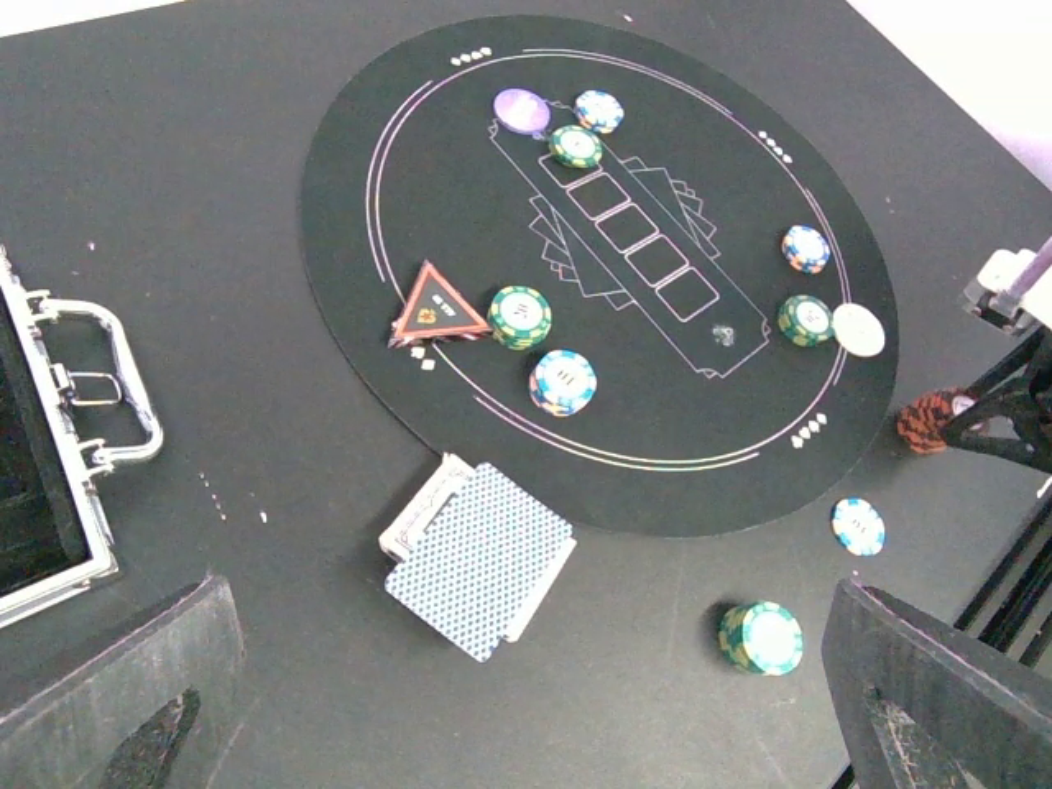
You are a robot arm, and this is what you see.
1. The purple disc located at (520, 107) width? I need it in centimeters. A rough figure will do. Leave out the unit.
5
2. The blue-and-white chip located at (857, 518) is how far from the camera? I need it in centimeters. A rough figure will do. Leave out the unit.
45
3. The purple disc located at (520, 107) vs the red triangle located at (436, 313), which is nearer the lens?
red triangle
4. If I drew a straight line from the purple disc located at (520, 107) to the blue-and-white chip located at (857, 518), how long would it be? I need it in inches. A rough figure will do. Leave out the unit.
16
